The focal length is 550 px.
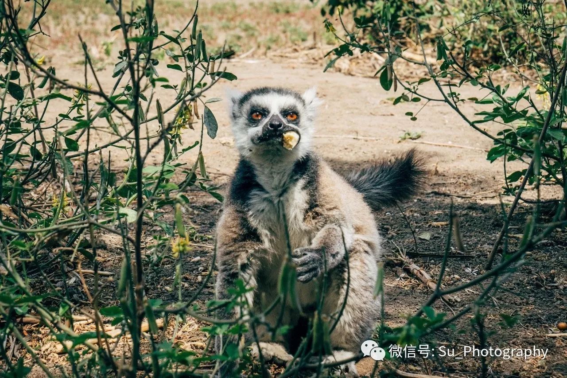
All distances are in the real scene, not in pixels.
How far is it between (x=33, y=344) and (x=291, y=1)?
14699 mm

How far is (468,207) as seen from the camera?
4977 millimetres

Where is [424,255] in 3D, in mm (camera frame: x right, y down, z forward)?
(1105, 520, 4293)

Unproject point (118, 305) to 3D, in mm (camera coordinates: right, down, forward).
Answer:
(-1065, 747, 3529)

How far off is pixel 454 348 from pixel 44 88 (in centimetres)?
599

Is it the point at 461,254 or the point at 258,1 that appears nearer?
the point at 461,254

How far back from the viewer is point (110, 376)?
2.72 m

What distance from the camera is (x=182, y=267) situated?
163 inches

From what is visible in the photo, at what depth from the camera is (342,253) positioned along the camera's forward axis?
317 centimetres

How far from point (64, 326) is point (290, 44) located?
1007 cm

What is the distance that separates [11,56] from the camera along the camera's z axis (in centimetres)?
325

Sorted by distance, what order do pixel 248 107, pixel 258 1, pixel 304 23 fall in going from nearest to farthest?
pixel 248 107 < pixel 304 23 < pixel 258 1

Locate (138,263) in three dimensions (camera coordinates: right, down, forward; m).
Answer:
(-0.56, 0.29, 2.11)

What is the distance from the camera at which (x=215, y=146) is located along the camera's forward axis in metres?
6.62

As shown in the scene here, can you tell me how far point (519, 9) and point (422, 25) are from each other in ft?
8.17

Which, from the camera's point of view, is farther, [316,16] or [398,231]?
[316,16]

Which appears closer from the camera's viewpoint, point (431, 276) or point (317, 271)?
point (317, 271)

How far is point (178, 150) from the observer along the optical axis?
6336mm

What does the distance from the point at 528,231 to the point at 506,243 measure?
377 millimetres

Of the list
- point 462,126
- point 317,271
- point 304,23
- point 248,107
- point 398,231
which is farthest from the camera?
point 304,23

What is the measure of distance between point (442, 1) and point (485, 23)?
2.68 feet

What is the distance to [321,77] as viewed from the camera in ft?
30.7

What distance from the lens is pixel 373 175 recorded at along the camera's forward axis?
4.18 metres
